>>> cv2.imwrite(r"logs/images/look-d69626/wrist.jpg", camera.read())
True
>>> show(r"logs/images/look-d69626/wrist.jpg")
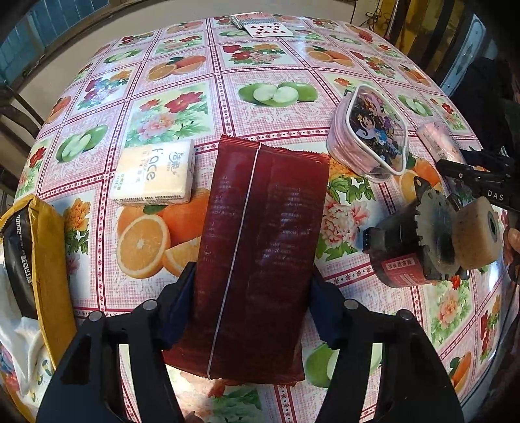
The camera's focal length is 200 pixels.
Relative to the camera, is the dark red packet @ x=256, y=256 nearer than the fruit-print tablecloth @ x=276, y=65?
Yes
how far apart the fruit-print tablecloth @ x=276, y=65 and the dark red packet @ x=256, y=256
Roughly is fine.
Roughly 250 millimeters
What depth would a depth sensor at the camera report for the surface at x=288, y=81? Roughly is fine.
Roughly 197 millimeters
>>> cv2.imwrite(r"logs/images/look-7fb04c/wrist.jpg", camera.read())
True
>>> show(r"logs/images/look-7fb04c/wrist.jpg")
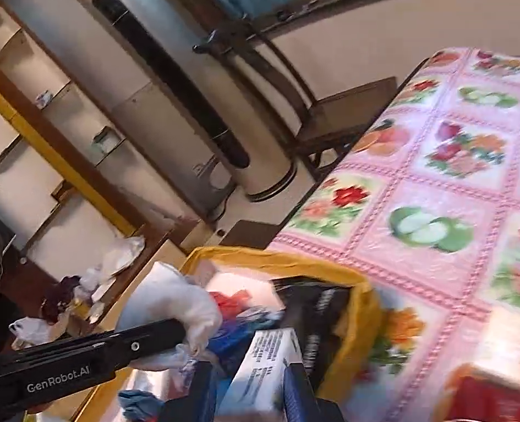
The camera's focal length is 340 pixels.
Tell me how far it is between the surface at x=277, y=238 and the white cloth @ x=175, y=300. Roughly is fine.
Roughly 194 millimeters
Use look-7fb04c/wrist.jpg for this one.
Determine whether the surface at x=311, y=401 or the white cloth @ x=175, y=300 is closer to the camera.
The surface at x=311, y=401
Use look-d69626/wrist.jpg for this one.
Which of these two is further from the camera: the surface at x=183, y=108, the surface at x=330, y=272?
The surface at x=183, y=108
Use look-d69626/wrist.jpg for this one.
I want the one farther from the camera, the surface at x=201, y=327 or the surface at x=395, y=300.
The surface at x=395, y=300
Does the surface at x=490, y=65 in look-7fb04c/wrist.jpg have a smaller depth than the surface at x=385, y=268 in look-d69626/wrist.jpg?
No
